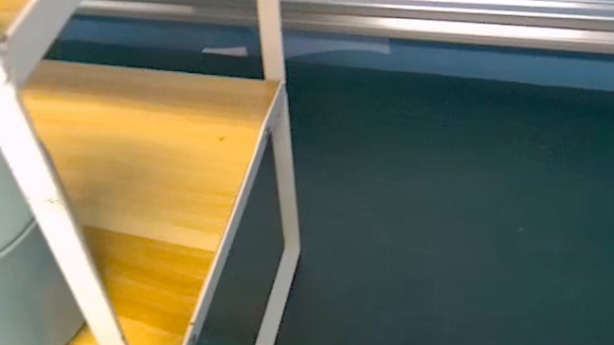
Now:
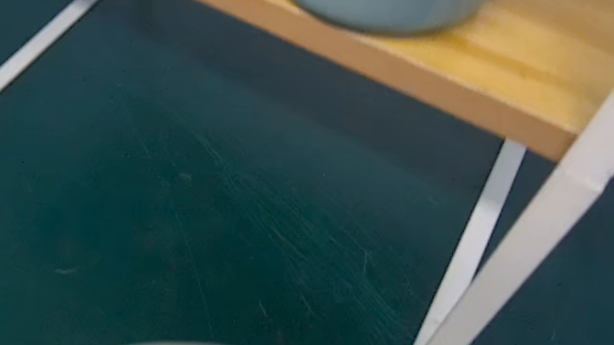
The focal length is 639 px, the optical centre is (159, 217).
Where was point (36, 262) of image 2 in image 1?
out of view
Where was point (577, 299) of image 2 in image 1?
out of view
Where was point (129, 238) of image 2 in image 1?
out of view
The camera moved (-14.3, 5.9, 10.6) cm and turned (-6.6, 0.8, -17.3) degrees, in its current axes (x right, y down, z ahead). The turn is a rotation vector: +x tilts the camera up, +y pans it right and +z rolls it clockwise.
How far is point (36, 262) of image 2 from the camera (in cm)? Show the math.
Same point in image 1: out of view, so can't triangulate
Depth by eye ≈ 34.2 cm
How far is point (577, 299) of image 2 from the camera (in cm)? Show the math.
Same point in image 1: out of view, so can't triangulate
Depth by eye ≈ 33.1 cm
